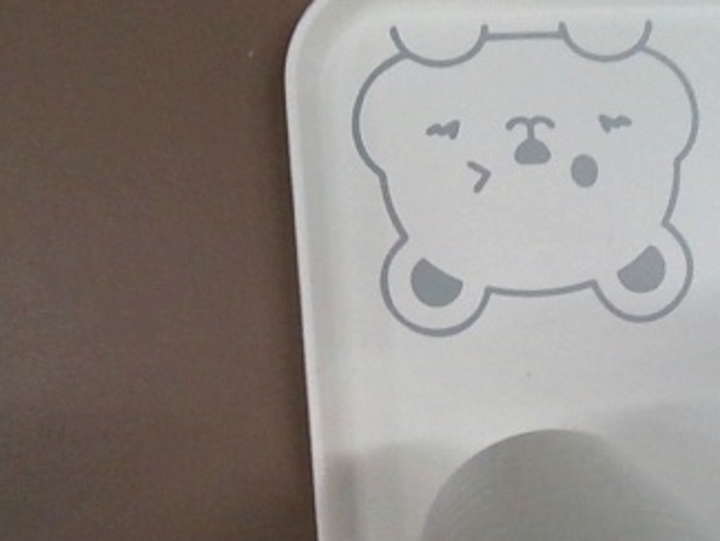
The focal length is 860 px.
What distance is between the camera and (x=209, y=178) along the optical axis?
0.841 feet

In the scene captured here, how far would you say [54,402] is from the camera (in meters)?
0.251

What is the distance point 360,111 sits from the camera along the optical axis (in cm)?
25.4

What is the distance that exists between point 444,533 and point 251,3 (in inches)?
6.45

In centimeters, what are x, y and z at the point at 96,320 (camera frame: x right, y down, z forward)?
(-7.4, 1.5, 25.3)

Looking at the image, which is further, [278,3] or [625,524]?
[278,3]

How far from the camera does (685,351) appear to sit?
24.8 centimetres

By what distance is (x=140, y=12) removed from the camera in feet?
0.856

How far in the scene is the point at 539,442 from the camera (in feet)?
0.687

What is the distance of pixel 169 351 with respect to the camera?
252mm

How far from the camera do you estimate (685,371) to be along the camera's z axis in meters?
0.248

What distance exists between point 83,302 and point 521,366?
127 mm

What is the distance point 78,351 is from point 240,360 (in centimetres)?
4.5

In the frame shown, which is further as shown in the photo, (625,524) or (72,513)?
(72,513)

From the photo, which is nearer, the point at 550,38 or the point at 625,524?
the point at 625,524

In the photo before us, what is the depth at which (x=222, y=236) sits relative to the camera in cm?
25.5

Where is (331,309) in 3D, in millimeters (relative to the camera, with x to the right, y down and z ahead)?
(-8, 11, 249)

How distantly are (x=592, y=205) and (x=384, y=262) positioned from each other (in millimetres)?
64

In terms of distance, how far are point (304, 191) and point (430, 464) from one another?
8.6 cm

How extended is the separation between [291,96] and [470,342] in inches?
3.33

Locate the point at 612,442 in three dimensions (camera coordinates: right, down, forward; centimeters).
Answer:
(7.5, 5.1, 24.5)
